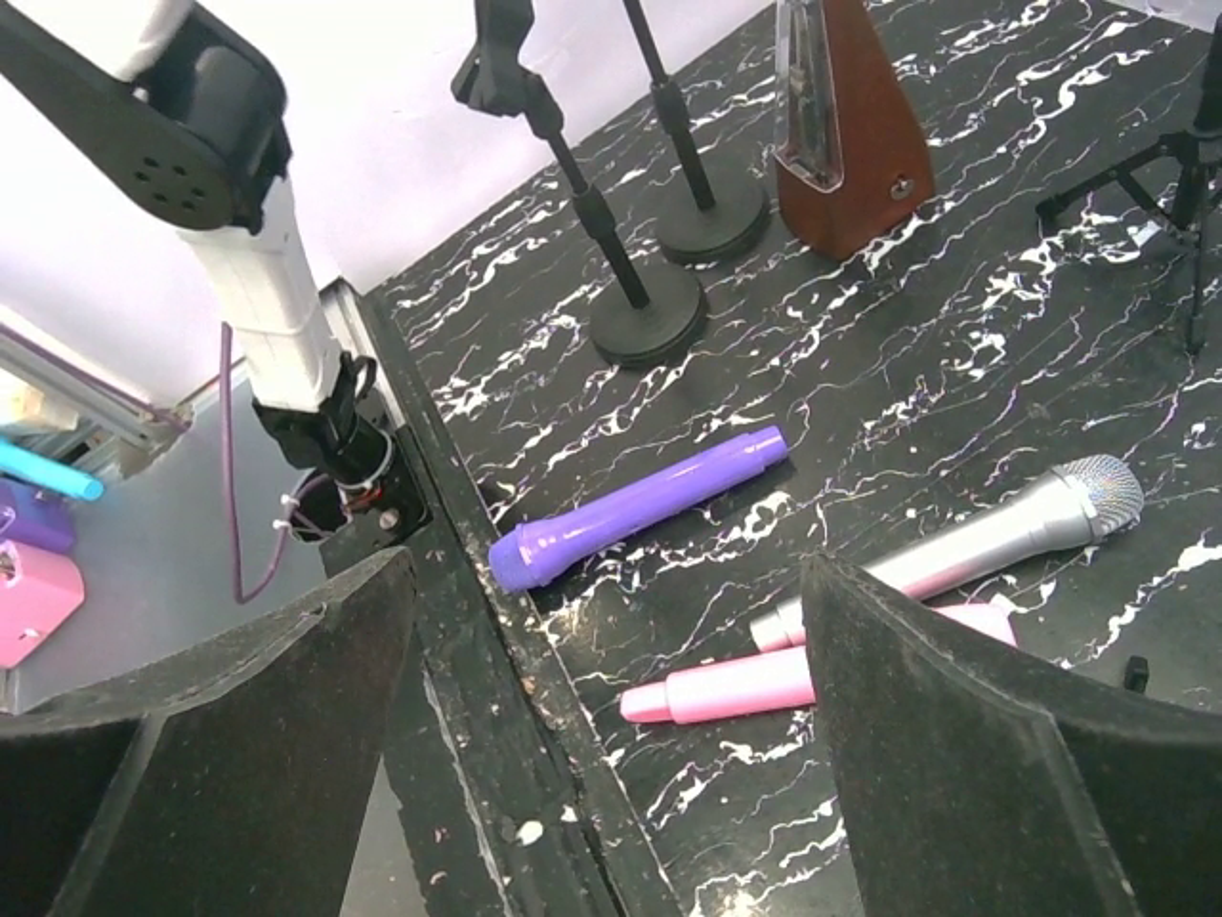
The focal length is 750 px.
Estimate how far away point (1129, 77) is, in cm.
60.2
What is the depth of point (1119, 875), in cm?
6.0
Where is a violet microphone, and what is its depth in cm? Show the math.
Location: (537, 553)
Edge pixels: (493, 574), (780, 430)
Span in the image = √((780 - 493)² + (574 - 430)²) = 321 px
Physical span ≈ 23.3 cm
Distance from the camera = focal length × physical span / span in the image = 750 × 23.3 / 321 = 54.4 cm
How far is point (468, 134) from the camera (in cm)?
85.6
